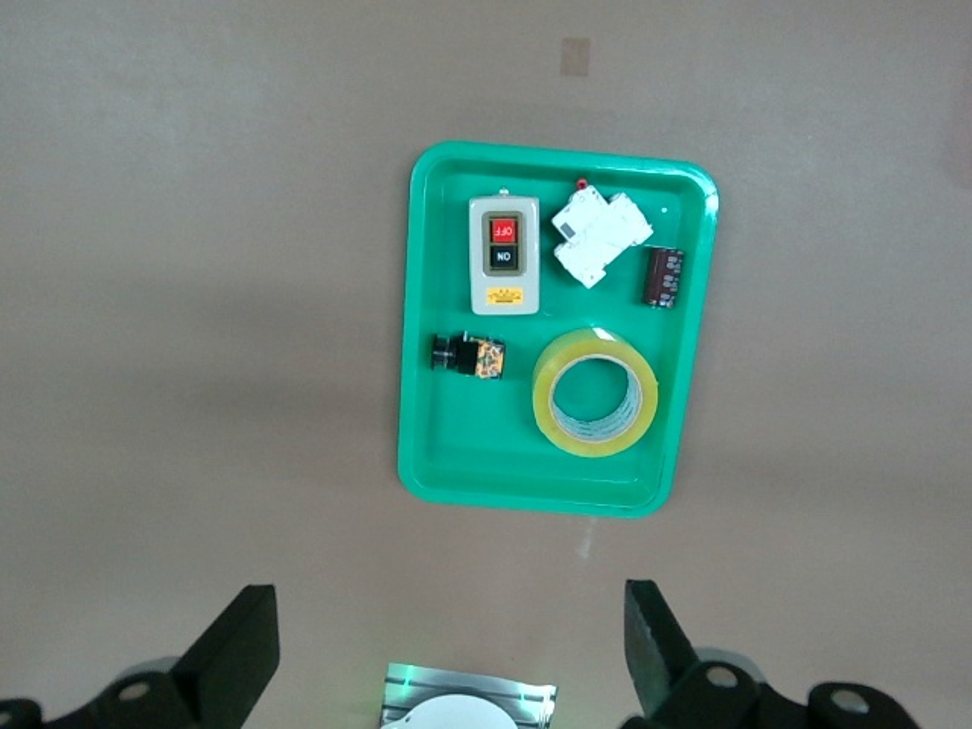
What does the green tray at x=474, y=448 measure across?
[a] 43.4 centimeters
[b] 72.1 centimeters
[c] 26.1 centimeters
[c]

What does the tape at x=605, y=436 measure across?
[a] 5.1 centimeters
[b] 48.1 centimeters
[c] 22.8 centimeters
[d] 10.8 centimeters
[d]

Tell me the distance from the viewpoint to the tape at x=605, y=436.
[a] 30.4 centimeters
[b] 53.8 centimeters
[b]

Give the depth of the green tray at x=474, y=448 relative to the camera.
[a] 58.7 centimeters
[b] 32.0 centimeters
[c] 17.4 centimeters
[a]

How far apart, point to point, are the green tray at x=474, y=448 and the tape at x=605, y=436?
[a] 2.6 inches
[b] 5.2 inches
[b]

